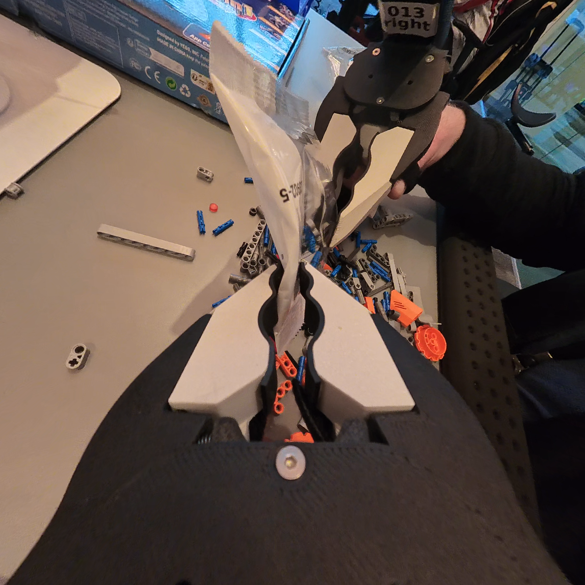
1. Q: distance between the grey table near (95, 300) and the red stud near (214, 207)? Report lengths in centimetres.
12.7
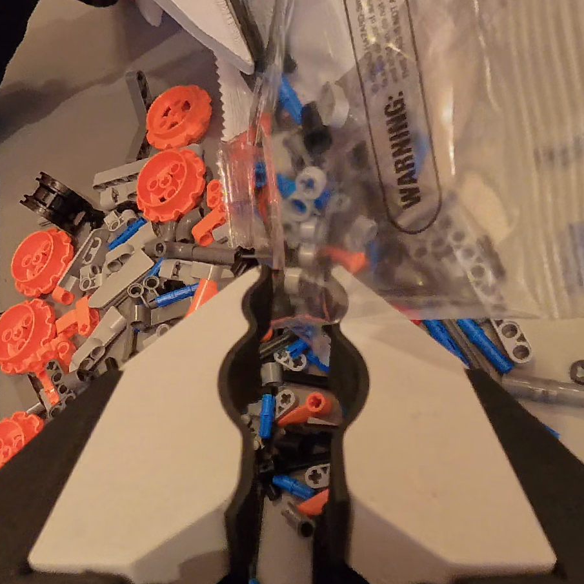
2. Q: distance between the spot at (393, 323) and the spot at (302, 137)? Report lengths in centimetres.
4.4
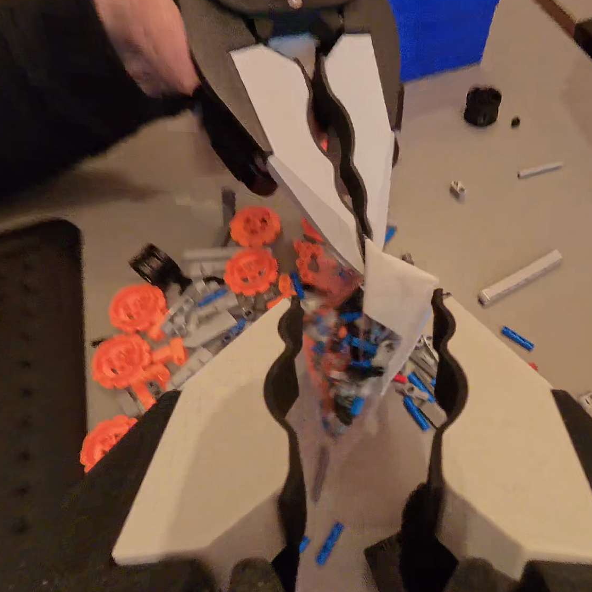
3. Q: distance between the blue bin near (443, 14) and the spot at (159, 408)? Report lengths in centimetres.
42.2
